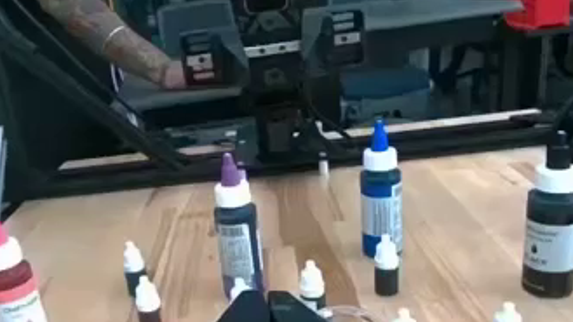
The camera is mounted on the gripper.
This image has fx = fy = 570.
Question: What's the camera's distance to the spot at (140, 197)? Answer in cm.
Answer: roughly 73.3 cm

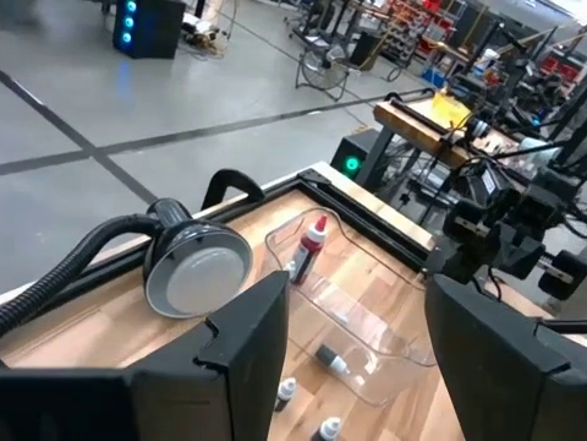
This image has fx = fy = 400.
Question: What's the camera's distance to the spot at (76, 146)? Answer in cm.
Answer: roughly 219.3 cm

